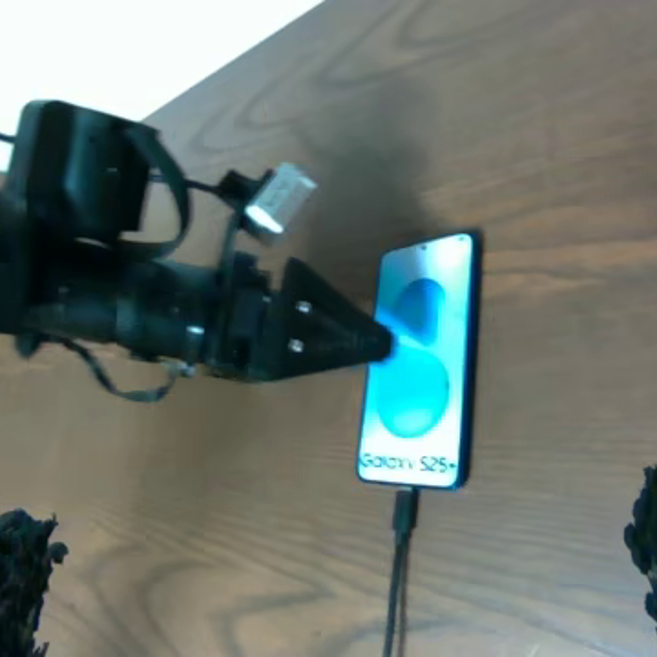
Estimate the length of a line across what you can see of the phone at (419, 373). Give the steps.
True size ≈ 15.4 cm
Edge pixels: (412, 484), (428, 242)
Size in the image = √((428 − 412)² + (484 − 242)²) = 243 px
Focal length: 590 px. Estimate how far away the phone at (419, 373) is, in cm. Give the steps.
Distance from the camera = focal length × true size ÷ size in the image = 590 × 15.4 ÷ 243 = 37.4 cm
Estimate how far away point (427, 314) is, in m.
0.371
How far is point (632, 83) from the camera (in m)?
0.332
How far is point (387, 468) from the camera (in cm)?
35.9
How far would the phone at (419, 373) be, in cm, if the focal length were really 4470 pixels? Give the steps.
Distance from the camera = focal length × true size ÷ size in the image = 4470 × 15.4 ÷ 243 = 283.3 cm
